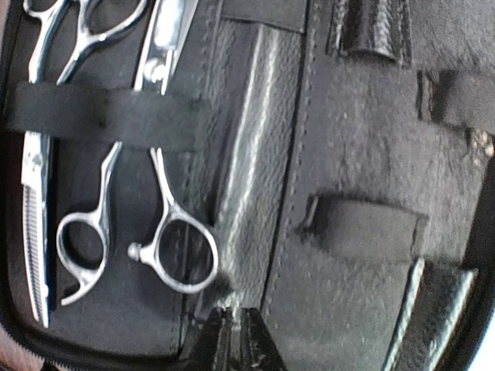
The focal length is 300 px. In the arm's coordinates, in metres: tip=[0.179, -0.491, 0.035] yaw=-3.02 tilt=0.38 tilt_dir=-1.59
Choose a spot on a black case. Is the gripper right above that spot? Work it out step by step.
Black case: pixel (353, 196)
Going straight down, the gripper lands at: (233, 302)
Error right in the image: about 0.039 m
Error up in the image: about 0.043 m
Image right, in the arm's axes = (cos(yaw), sin(yaw)) = (cos(-3.02), sin(-3.02)) = (-0.993, -0.121)
Image up, in the arm's axes = (-sin(yaw), cos(yaw)) = (0.121, -0.993)
Move = error right * image right + error up * image up = 0.039 * (-0.993, -0.121) + 0.043 * (0.121, -0.993) = (-0.034, -0.047) m
New position = tip + move = (0.179, -0.491) + (-0.034, -0.047) = (0.145, -0.538) m
Distance to move = sqrt((-0.034)^2 + (-0.047)^2) = 0.058 m
Lined up (within 0.02 m)? 0.058 >= 0.02, so no
